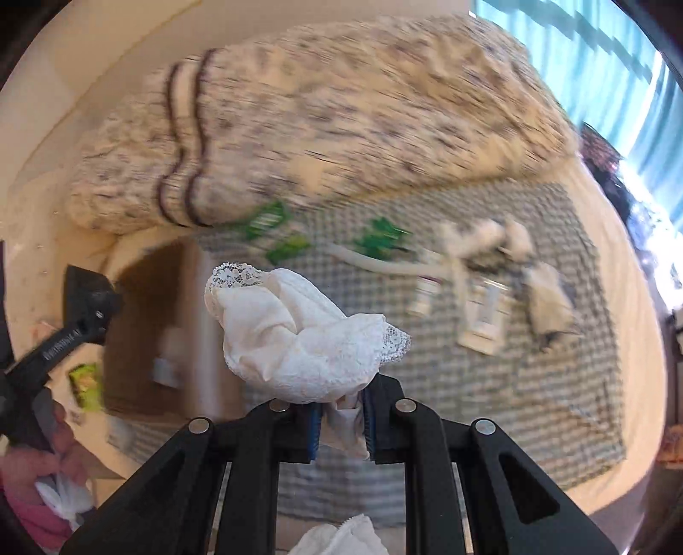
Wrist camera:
How far is point (317, 198) to point (384, 248)?
(A) 4.1 cm
(B) 14.8 cm
(C) 28.2 cm
(D) 7.8 cm
B
Q: distance between point (503, 146) and point (335, 274)?
(A) 41.6 cm
(B) 21.6 cm
A
In this picture, how far from the camera is point (205, 374)?
(A) 55.5 cm
(B) 28.5 cm
B
Let me check the distance from point (491, 217) to point (445, 381).
(A) 47.5 cm
(B) 27.4 cm
B
how far away is point (445, 381) from the camera in this shot
(A) 32.2 cm
(B) 118.2 cm
(C) 61.7 cm
A
What distance separates point (503, 146) from the camera?
(A) 19.3 cm
(B) 4.8 cm
(C) 38.9 cm
(D) 9.6 cm
C
